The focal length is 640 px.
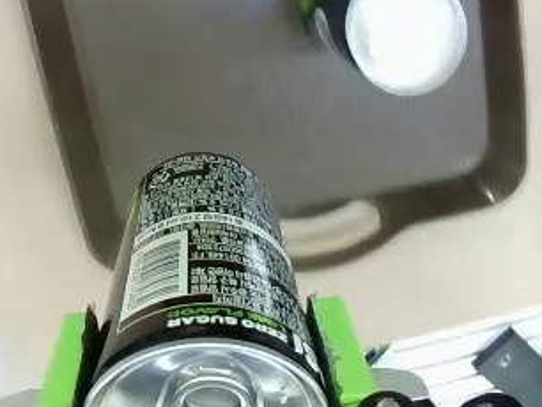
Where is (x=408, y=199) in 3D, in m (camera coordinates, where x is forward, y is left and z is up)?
(0.418, -0.091, 0.002)

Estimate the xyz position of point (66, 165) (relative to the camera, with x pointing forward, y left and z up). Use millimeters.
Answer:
(368, 122, 22)

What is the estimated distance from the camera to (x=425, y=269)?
45.2cm

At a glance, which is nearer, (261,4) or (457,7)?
(457,7)

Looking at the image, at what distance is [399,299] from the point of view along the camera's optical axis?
18.11 inches

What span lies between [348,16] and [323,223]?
0.190 meters

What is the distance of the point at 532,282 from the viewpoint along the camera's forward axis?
46.9 cm

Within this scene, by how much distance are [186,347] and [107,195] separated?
30.0 cm

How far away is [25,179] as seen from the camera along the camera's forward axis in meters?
0.392

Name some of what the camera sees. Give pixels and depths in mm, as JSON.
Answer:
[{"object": "can tops", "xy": [404, 30], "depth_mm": 259}]

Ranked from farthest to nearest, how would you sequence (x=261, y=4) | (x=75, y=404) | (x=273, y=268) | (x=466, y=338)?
1. (x=466, y=338)
2. (x=261, y=4)
3. (x=273, y=268)
4. (x=75, y=404)

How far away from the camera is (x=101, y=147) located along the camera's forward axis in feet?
1.274

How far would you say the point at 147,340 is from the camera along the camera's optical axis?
114mm

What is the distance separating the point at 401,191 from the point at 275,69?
0.387 ft

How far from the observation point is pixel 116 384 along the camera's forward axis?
0.114m

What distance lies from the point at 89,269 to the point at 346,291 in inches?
7.10

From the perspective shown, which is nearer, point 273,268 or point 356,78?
point 273,268

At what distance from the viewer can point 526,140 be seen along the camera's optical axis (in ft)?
1.302
